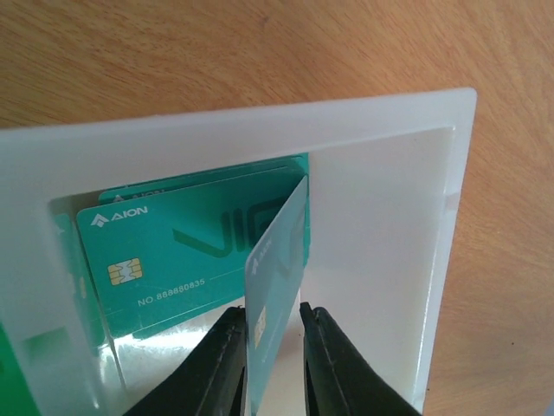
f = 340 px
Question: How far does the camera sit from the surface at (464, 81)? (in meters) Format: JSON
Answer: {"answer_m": 0.219}

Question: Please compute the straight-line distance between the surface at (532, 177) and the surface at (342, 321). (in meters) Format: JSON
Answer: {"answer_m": 0.267}

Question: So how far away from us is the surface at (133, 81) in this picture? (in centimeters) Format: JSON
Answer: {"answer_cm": 12.2}

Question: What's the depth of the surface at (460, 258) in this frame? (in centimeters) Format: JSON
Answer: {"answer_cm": 28.7}

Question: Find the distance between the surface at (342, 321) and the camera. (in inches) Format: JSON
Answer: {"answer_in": 6.6}

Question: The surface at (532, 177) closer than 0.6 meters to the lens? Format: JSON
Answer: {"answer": true}

